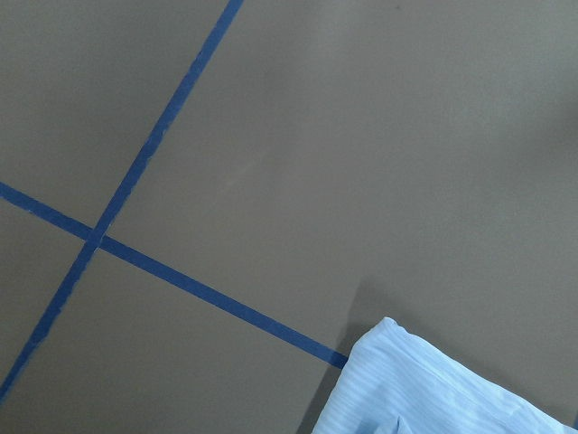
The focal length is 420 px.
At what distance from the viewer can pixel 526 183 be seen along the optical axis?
347 mm

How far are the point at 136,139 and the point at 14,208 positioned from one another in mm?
97

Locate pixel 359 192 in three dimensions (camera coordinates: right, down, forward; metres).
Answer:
(0.055, -0.021, 0.328)

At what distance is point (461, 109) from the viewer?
34.9 cm

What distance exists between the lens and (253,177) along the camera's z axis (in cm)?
31.9

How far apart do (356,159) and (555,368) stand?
228 mm

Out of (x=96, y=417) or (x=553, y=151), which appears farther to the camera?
(x=553, y=151)

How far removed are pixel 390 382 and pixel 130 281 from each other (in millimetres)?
198

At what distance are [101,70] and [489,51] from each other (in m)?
0.32

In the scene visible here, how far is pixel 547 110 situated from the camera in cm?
35.9

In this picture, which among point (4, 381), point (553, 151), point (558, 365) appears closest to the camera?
point (4, 381)

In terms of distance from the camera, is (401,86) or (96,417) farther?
(401,86)

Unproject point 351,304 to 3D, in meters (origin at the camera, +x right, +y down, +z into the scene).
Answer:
(0.047, 0.064, 0.316)

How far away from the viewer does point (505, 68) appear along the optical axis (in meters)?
0.36

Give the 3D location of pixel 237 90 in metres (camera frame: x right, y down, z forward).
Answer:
(-0.041, -0.100, 0.327)

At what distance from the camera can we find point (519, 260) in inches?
13.29

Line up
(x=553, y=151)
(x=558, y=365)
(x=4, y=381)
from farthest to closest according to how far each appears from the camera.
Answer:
(x=553, y=151), (x=558, y=365), (x=4, y=381)

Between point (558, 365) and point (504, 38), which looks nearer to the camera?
point (558, 365)

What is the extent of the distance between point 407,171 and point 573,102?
167 millimetres

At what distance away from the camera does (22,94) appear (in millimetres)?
306

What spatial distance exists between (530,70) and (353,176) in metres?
0.19

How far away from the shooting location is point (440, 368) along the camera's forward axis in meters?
0.30

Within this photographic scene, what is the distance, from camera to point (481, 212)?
1.111 ft
